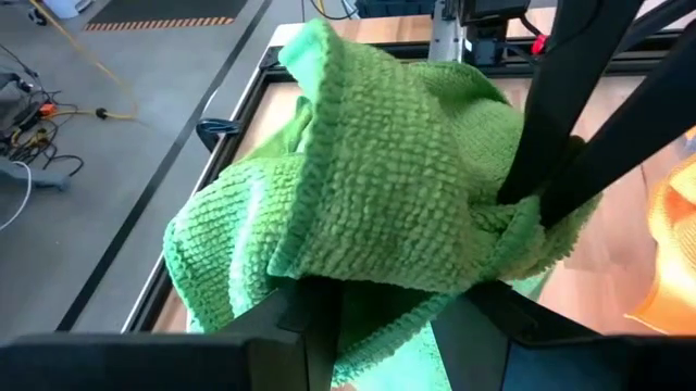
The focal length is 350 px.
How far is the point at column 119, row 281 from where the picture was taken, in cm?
150 centimetres
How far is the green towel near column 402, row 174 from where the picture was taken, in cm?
6 centimetres
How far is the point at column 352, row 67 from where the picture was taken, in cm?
7 centimetres
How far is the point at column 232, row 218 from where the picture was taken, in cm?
10 centimetres
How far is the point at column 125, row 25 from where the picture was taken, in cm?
295 centimetres
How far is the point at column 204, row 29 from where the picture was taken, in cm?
265 centimetres
